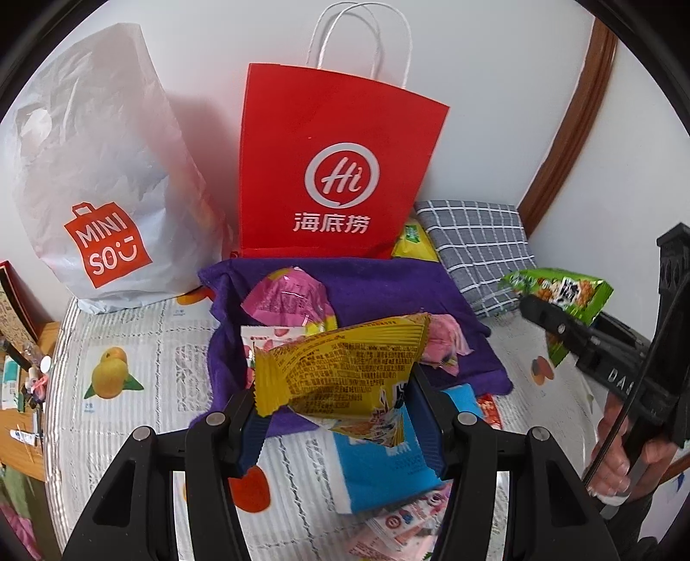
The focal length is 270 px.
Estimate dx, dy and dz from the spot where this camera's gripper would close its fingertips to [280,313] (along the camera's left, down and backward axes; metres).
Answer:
(0.061, -0.021, -0.138)

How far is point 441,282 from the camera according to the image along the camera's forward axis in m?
0.396

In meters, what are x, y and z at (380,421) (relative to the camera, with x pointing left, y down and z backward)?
(-0.016, 0.048, -0.096)

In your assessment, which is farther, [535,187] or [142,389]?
[535,187]

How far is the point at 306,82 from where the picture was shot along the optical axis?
0.181 meters

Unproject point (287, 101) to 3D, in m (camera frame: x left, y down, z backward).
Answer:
(0.049, -0.183, -0.192)

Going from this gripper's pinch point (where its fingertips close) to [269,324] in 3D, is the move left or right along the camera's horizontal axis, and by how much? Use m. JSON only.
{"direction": "left", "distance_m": 0.071}

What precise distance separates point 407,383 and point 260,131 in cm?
24.4

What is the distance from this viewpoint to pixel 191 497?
1.60 inches

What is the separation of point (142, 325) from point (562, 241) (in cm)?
88.4

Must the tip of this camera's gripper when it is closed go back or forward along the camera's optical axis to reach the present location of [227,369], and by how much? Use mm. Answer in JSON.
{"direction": "forward", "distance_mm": 94}

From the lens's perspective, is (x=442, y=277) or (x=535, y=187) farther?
(x=535, y=187)

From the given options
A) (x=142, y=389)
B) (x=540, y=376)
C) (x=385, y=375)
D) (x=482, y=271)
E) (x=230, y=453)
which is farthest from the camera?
(x=482, y=271)

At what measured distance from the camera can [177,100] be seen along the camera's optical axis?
213 millimetres

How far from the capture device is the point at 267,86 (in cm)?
17.4

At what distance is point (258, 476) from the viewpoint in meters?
0.194

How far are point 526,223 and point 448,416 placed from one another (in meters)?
0.745

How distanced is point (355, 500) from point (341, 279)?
0.281m

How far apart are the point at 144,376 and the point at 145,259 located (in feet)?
0.414

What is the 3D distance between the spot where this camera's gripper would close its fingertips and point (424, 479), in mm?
137

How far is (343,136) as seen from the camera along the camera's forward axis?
23.5 cm

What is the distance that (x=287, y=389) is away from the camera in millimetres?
81

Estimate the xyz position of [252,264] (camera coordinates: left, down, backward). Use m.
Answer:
(0.111, -0.045, -0.323)

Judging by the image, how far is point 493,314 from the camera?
383 mm

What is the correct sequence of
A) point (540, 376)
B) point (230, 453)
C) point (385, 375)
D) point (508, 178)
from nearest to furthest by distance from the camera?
1. point (230, 453)
2. point (385, 375)
3. point (540, 376)
4. point (508, 178)

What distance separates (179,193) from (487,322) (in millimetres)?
472

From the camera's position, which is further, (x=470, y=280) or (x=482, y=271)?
(x=482, y=271)
